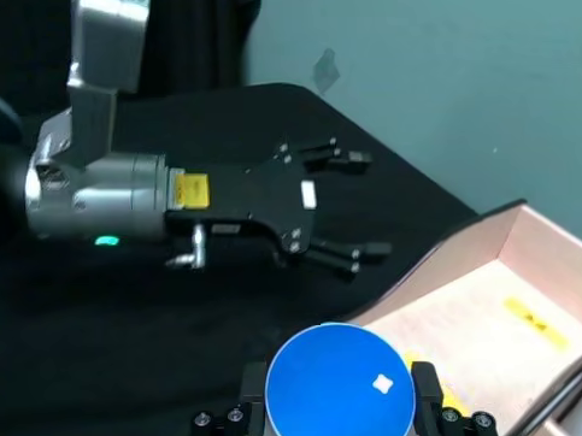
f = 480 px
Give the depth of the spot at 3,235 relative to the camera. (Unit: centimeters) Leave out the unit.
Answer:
28.3
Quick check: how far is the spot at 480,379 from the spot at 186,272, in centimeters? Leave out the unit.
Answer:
27.5
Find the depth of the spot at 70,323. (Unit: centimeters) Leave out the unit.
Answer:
39.1
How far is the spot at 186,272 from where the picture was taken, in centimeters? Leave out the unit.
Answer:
44.7
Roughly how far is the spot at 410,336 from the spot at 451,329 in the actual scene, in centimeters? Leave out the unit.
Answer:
3.1
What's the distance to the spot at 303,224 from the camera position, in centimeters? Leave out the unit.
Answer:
31.1
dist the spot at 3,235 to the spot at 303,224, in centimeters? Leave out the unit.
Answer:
17.7
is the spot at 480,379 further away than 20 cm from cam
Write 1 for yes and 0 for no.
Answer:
1
